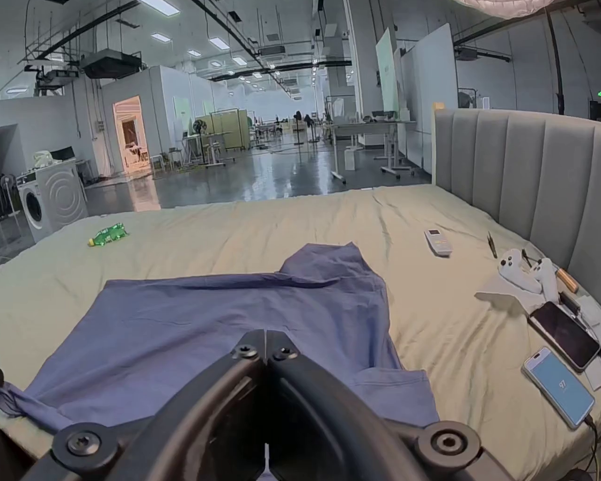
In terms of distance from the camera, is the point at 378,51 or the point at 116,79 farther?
the point at 116,79

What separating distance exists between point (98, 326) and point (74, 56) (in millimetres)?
8539

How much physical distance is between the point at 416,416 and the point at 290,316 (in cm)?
27.8

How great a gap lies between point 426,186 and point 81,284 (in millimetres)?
1372

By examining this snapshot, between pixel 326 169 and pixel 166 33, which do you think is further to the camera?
pixel 166 33

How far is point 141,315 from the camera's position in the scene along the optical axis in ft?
1.529

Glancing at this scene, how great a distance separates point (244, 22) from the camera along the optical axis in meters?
6.008

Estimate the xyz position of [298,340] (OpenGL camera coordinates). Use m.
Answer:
(0.000, -0.165, -0.419)

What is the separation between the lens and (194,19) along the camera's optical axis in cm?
518.9

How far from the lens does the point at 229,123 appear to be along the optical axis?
6.526 metres

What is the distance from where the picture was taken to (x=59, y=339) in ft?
1.226

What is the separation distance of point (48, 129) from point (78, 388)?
8.258 meters

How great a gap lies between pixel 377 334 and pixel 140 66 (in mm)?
8487

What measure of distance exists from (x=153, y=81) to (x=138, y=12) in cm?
211.3

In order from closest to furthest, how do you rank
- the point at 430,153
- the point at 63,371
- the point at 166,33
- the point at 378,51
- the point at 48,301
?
the point at 63,371 → the point at 48,301 → the point at 430,153 → the point at 378,51 → the point at 166,33

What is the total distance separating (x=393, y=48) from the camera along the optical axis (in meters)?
3.141

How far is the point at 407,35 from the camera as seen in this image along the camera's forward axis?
5.456 meters

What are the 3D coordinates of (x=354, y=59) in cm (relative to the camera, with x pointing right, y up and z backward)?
(134.7, 403.6, -503.0)

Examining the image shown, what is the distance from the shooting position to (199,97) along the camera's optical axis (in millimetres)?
6606

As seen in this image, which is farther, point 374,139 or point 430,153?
point 374,139

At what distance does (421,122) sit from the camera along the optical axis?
325.7 cm

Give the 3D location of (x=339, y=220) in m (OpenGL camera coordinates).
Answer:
(0.128, 0.064, -0.872)

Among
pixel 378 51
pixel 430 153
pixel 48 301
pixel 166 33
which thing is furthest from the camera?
pixel 166 33
